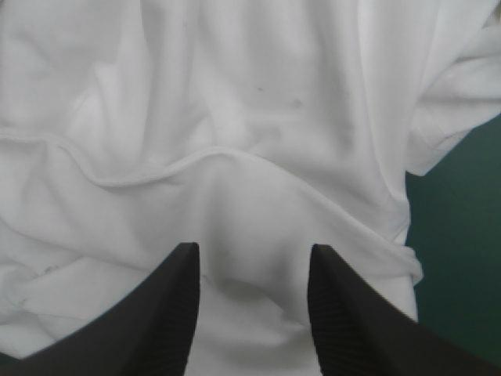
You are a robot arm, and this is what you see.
Describe the move, relative to the hand, that would put the fingertips at the sleeve. A rough figure will do.
Answer:
right: 8 cm; up: 5 cm; forward: 5 cm
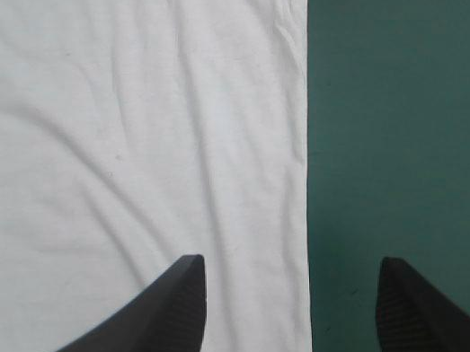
Describe the move, relative to the hand, that would put the fingertips at the T-shirt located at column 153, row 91. A rough figure will do.
Answer:
left: 10 cm; up: 1 cm; forward: 24 cm
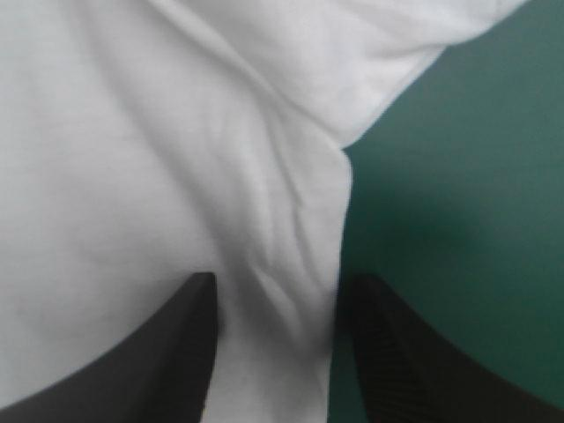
Describe the move, relative to the hand, that would put the fingertips at the T-shirt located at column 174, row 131. A rough figure will do.
Answer:
left: 3 cm; up: 5 cm; back: 0 cm
